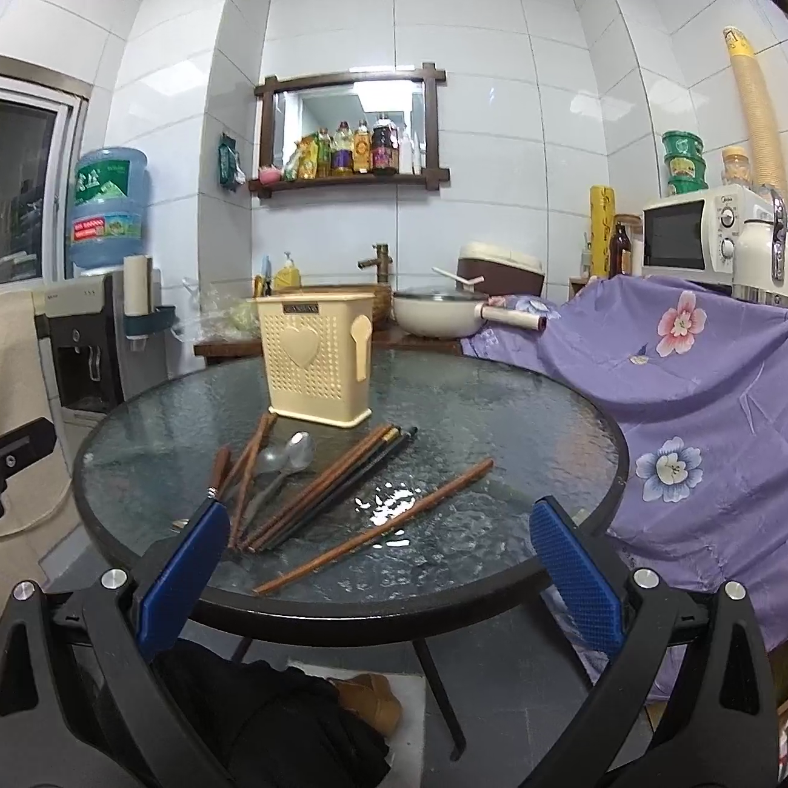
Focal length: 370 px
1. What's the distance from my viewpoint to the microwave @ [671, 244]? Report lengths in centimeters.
74.0 cm
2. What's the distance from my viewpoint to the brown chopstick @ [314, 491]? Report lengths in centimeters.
31.0 cm
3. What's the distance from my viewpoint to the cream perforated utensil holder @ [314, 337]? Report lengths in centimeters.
43.2 cm
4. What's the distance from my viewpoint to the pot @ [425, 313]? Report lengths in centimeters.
98.0 cm
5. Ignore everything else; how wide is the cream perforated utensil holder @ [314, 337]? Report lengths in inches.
5.5 in
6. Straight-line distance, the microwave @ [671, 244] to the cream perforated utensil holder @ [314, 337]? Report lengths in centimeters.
101.4 cm
